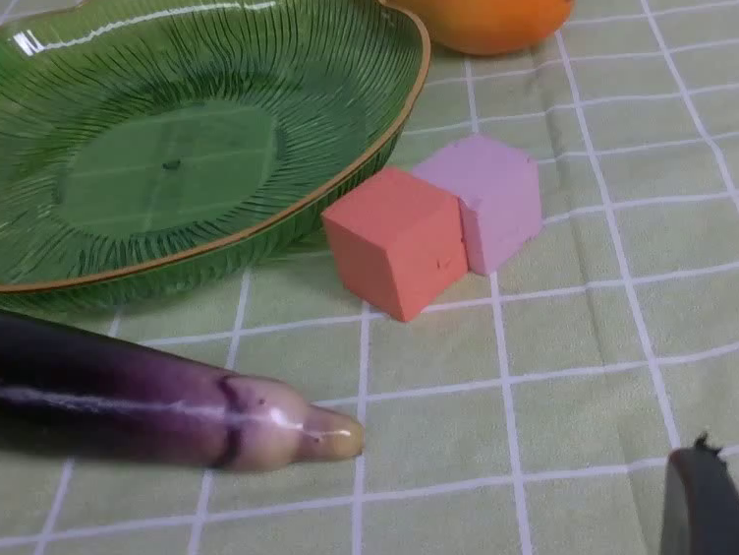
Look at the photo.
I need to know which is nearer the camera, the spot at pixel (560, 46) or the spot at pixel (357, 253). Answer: spot at pixel (357, 253)
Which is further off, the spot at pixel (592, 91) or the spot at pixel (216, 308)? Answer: spot at pixel (592, 91)
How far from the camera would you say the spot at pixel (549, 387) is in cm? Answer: 28.3
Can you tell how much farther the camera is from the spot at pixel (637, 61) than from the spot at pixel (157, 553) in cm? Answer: 15.5
